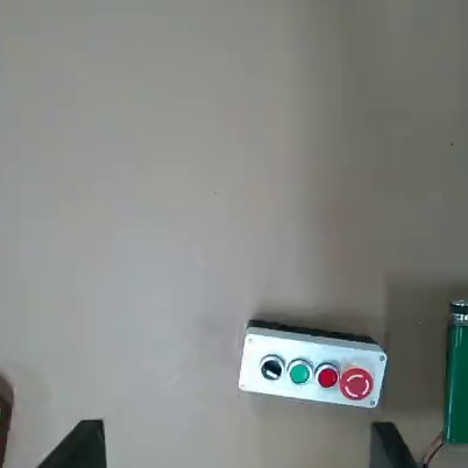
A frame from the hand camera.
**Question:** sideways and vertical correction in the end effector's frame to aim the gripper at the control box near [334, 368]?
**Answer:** 84 mm to the right, 97 mm down.

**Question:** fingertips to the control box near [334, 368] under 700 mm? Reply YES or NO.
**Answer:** YES.

